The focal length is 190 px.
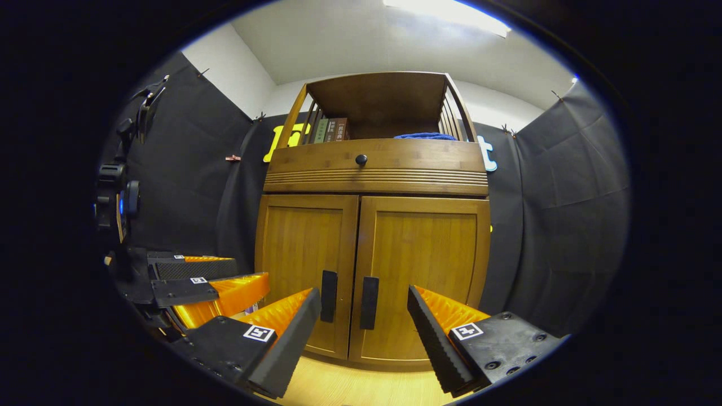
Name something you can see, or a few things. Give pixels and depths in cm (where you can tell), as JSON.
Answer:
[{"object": "round dark knob", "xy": [361, 160], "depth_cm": 37.8}, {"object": "light wooden floor", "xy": [361, 389]}, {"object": "blue cloth", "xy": [424, 136]}]

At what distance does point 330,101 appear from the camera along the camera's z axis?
2.272ft

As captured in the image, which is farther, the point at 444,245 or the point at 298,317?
the point at 444,245

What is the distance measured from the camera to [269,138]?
100.1cm

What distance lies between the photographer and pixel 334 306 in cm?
32.1

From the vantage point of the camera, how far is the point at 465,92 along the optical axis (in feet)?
4.045

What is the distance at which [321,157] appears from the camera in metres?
0.427

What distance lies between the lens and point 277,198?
0.424 meters

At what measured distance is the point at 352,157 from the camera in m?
0.408

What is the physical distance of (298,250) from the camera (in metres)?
0.389

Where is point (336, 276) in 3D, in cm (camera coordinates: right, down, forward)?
(-5.0, 15.4, 32.8)

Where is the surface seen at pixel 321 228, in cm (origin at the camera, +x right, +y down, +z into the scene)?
(-9.0, 5.3, 38.7)

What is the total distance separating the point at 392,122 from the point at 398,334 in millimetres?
953

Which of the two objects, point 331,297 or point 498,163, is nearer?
point 331,297

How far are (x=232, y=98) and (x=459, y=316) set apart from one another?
1.992 meters

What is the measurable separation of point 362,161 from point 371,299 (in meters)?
0.323

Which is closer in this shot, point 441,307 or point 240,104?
point 441,307

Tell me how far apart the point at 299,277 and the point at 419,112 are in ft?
2.852
